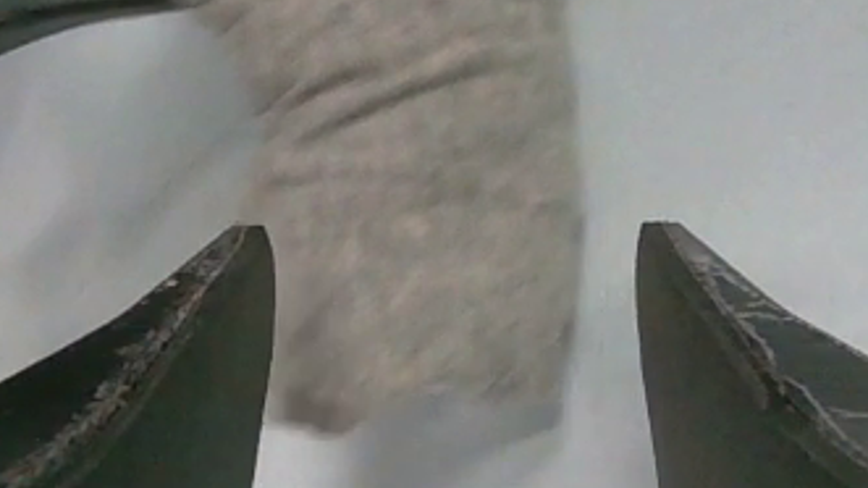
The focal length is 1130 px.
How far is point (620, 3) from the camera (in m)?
0.203
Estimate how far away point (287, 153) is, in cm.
18.5
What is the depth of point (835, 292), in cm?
16.5
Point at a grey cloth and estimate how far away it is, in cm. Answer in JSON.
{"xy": [415, 190], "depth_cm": 18.1}
